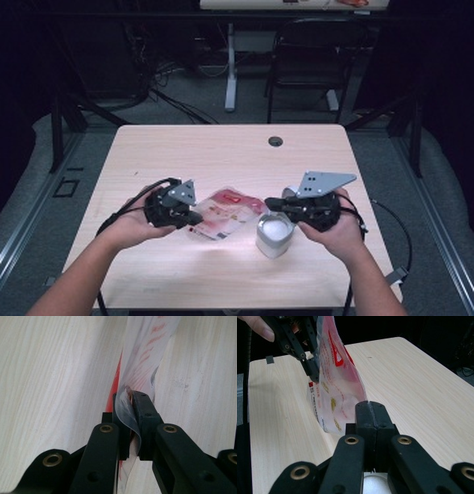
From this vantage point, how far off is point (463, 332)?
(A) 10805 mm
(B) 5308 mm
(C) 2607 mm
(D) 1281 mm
(D) 1281 mm
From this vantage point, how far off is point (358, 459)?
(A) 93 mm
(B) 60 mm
(B) 60 mm
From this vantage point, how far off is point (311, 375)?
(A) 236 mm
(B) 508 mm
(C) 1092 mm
(A) 236 mm
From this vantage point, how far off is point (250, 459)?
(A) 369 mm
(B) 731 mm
(A) 369 mm
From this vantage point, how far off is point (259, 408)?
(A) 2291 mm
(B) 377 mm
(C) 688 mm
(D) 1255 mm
(B) 377 mm
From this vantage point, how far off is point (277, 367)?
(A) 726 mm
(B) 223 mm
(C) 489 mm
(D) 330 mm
(C) 489 mm
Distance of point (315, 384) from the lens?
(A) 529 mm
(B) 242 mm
(B) 242 mm
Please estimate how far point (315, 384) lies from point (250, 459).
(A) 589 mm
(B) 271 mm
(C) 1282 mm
(B) 271 mm
